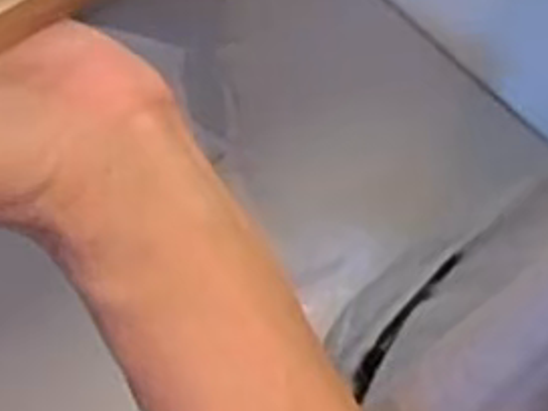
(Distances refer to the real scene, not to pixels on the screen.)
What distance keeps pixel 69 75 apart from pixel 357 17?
29.56 inches

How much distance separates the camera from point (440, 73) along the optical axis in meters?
1.058

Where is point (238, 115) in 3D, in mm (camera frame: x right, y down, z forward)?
(-29, -74, 1021)

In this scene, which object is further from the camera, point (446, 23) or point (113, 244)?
point (446, 23)

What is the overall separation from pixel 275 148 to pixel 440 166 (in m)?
0.137

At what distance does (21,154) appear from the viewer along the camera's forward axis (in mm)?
310

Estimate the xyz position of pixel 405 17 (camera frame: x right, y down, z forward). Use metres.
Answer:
(0.110, -0.159, 1.059)

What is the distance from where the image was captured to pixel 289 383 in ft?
1.056

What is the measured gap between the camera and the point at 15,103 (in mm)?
317

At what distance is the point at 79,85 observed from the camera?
1.061 ft

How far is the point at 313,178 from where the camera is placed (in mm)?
1019

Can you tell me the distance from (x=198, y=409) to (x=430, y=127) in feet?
2.494

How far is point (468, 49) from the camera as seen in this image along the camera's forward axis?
1.058 metres

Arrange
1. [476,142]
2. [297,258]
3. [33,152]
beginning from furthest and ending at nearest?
[476,142]
[297,258]
[33,152]

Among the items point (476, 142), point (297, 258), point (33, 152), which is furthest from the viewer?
point (476, 142)

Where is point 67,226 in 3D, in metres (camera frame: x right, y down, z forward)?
(-0.052, 0.006, 0.311)

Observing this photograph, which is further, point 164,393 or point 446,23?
point 446,23

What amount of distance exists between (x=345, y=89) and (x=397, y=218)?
4.61 inches

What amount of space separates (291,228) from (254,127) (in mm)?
92

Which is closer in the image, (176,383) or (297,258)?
(176,383)

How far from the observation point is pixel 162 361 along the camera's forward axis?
313mm

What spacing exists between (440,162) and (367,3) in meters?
0.148

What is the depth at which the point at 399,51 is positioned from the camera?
105.7 centimetres
